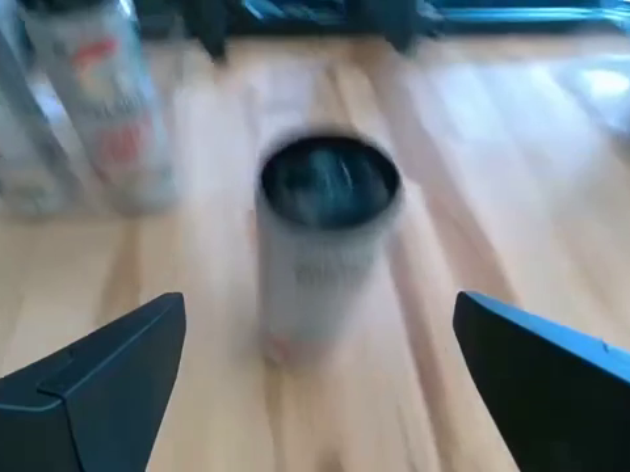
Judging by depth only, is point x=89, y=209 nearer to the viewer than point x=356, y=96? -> Yes.
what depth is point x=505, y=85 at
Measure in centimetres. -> Looks like 46.6 cm.
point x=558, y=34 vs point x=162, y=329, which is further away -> Point x=558, y=34 is deeper.
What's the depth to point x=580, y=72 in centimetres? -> Approximately 48.9 cm.
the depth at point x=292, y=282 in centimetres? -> About 19.2 cm.
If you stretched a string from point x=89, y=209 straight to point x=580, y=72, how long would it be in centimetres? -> My estimate is 52.3 cm.
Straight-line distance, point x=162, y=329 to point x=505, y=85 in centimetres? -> Just about 47.9 cm.
